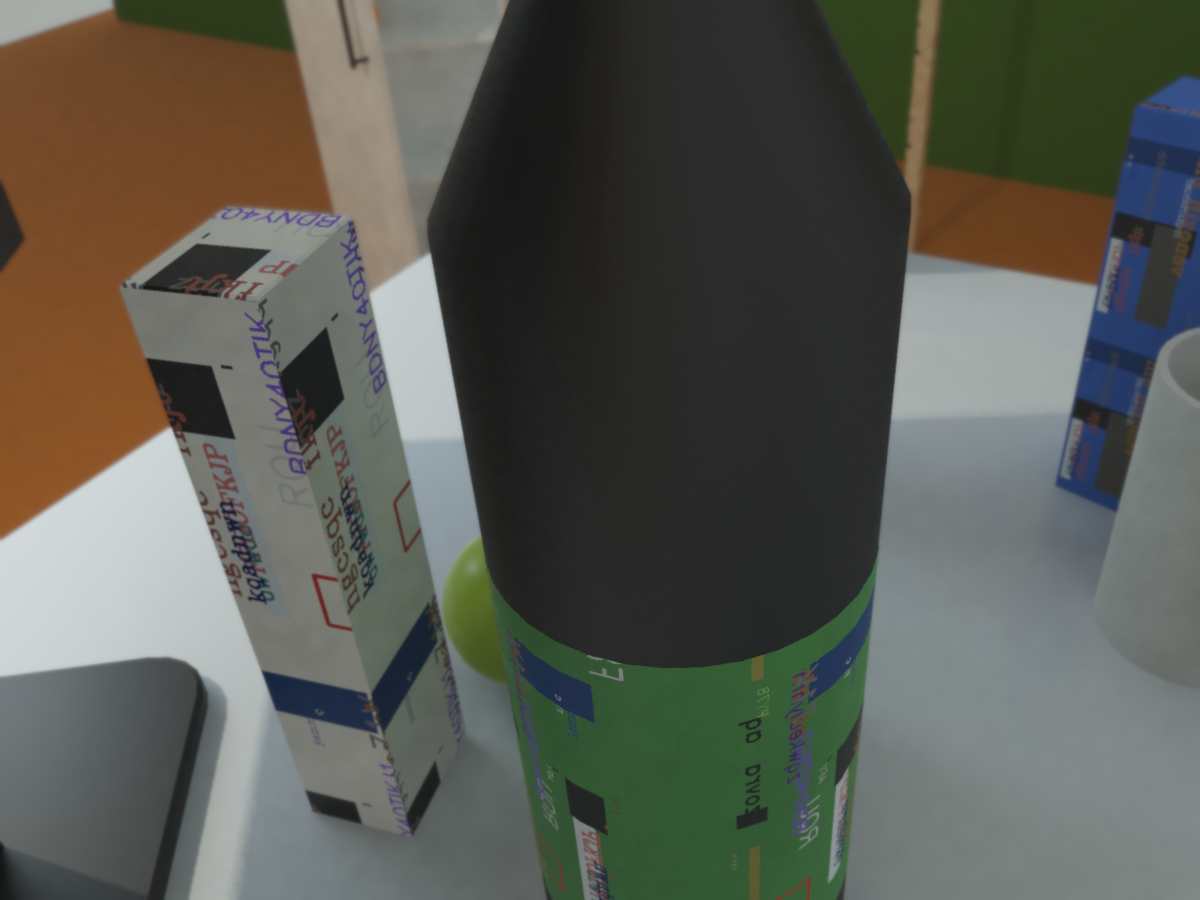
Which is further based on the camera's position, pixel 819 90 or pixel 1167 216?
pixel 1167 216

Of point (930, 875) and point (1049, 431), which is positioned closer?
point (930, 875)

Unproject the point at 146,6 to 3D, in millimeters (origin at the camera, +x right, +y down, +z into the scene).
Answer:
(-1901, -1859, 4650)

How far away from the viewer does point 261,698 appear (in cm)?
42.4

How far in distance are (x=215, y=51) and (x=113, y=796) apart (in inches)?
176.77

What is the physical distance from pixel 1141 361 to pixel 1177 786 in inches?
6.37

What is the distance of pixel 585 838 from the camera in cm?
26.1

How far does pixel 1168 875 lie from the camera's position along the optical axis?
338mm

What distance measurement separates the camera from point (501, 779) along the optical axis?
0.386m

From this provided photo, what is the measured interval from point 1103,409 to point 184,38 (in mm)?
4781

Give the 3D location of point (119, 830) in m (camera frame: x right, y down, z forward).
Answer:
(-0.160, 0.126, 0.368)

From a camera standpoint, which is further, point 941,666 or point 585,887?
point 941,666

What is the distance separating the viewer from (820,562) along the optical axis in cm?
20.9

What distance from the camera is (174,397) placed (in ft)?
0.911

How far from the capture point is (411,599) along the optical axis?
34.5 centimetres

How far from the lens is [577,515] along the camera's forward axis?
0.197 m

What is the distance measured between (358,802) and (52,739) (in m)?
0.125
